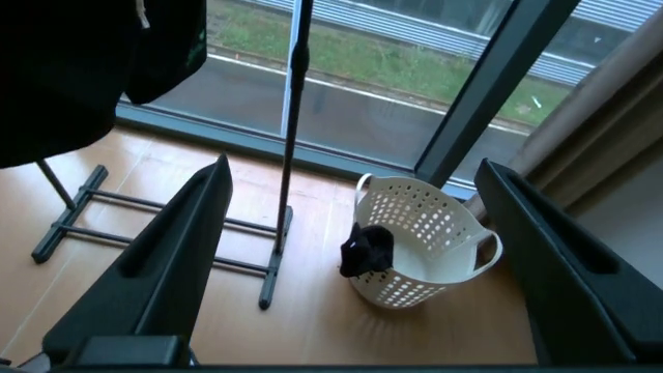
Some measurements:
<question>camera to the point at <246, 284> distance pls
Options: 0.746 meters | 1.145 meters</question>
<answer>1.145 meters</answer>
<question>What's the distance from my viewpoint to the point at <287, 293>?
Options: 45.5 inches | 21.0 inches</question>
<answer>45.5 inches</answer>
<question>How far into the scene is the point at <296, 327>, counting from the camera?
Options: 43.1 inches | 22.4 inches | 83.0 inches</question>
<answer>43.1 inches</answer>
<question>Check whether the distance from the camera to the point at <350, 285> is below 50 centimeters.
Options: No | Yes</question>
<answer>No</answer>
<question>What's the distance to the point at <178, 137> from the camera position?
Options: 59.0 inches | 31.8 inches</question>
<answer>59.0 inches</answer>
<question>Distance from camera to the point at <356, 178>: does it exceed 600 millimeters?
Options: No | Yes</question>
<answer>Yes</answer>
